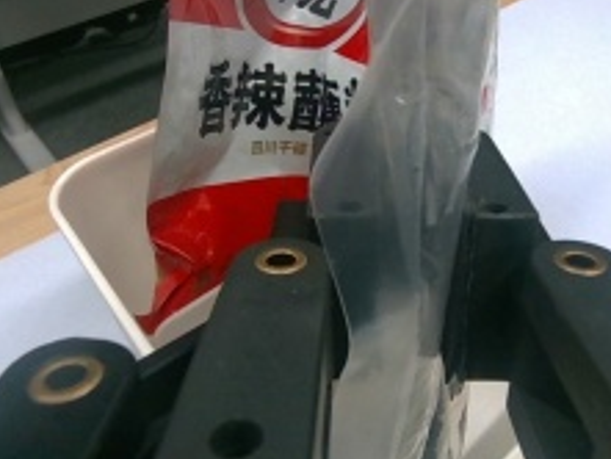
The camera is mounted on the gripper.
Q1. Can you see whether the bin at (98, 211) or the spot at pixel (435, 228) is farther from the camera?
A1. The bin at (98, 211) lies farther out.

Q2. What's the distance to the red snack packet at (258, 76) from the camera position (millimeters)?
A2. I'd estimate 234 mm.

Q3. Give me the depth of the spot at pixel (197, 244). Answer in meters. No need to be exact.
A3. 0.21 m, roughly.

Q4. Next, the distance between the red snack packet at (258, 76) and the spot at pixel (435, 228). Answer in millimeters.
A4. The distance is about 165 mm.

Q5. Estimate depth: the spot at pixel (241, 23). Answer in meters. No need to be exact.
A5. Its depth is about 0.21 m.

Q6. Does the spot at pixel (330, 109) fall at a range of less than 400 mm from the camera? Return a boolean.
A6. true

